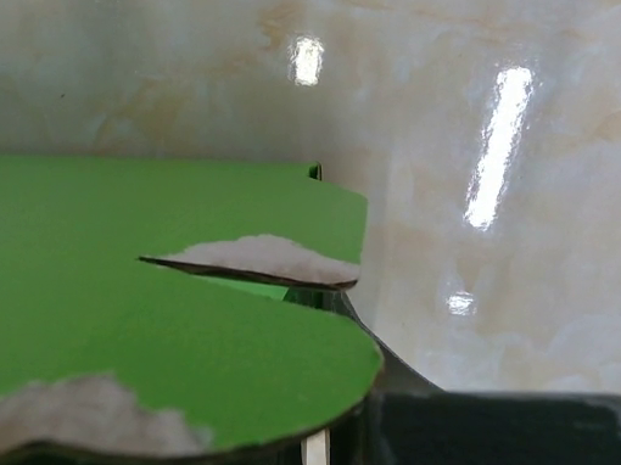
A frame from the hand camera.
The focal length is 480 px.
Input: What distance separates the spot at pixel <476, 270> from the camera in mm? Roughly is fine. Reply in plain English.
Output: Somewhere near 163 millimeters.
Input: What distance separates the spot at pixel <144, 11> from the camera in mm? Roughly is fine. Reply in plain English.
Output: Somewhere near 144 millimeters.
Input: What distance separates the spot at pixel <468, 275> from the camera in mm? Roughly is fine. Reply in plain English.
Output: Somewhere near 163 millimeters.
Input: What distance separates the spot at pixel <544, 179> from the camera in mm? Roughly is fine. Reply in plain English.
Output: Somewhere near 149 millimeters.
